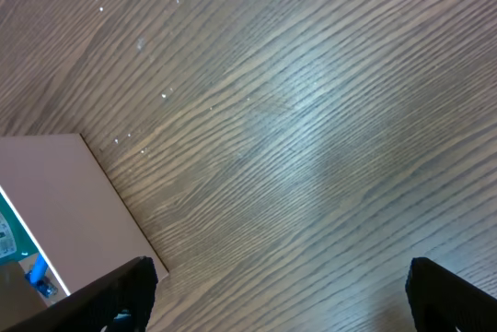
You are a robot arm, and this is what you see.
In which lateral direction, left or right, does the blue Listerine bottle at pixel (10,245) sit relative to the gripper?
left

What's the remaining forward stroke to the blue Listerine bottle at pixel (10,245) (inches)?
6.8

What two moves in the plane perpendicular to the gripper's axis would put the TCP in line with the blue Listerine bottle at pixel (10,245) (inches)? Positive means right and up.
(-11.0, -5.3)

